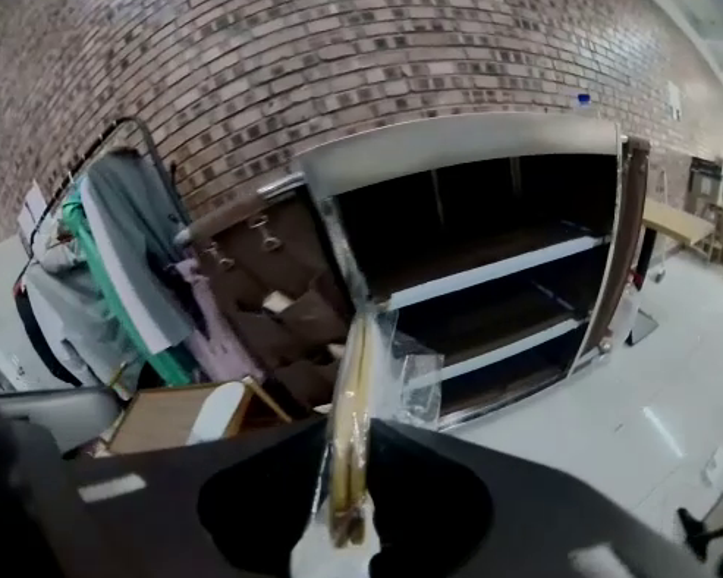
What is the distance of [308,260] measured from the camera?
40.2cm

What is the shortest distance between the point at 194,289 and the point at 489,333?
92.0cm

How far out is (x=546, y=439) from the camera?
26.31 inches

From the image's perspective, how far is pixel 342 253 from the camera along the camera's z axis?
0.377 metres

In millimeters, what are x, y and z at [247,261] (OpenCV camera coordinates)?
(-213, -54, 387)

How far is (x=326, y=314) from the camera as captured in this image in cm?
41.8

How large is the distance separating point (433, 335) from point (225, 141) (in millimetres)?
1013

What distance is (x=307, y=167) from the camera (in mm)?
309

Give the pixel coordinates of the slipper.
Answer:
(352, 408)

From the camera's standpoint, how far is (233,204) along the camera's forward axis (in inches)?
12.67

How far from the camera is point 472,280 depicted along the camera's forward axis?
0.476m

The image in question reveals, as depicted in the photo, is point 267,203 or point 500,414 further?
point 500,414

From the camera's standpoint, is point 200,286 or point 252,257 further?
point 200,286

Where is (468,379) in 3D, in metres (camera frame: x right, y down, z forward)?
(0.448, 0.367, 0.826)

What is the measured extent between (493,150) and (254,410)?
0.780 m

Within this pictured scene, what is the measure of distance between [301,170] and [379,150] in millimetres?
120

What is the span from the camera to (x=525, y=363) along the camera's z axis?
0.816 meters

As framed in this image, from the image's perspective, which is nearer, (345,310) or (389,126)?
(389,126)
